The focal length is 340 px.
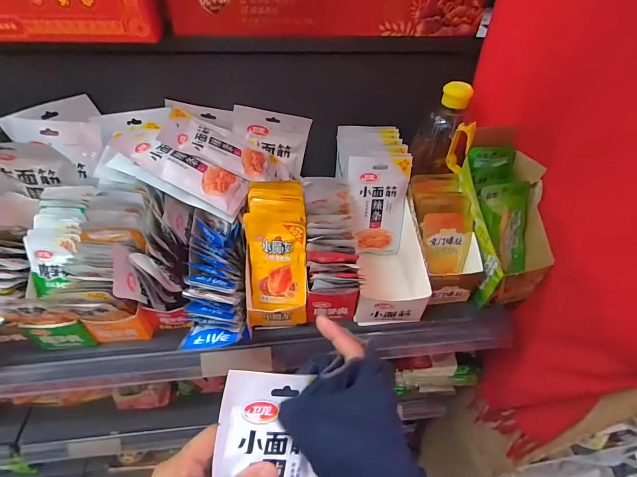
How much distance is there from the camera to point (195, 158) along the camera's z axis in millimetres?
506

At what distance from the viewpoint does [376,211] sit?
1.873 feet

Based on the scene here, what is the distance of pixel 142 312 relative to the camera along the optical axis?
1.602 ft

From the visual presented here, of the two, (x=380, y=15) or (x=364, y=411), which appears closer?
(x=364, y=411)

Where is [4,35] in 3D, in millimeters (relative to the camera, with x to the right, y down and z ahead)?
(-392, -253, 428)

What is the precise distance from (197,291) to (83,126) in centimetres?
30.8

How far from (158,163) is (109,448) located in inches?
24.87

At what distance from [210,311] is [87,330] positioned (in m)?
0.174

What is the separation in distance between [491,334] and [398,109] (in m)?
0.412

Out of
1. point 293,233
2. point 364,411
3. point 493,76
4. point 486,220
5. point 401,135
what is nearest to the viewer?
point 364,411

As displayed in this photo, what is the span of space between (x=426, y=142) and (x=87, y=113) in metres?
0.548

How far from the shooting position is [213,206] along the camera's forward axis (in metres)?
0.482

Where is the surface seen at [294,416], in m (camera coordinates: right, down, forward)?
(-0.019, 0.145, 0.278)

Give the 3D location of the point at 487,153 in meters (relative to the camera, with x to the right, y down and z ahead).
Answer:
(0.266, -0.134, 0.541)

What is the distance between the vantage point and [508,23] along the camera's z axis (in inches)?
24.19

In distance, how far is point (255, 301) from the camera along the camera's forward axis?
0.518m

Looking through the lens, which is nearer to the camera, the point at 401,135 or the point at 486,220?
the point at 486,220

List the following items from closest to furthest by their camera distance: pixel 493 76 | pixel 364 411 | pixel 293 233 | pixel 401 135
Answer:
pixel 364 411
pixel 293 233
pixel 401 135
pixel 493 76

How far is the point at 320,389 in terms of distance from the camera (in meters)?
0.276

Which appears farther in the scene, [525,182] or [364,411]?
[525,182]

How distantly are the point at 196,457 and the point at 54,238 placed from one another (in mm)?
370

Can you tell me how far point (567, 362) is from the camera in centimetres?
50.8

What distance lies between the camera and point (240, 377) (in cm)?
27.0
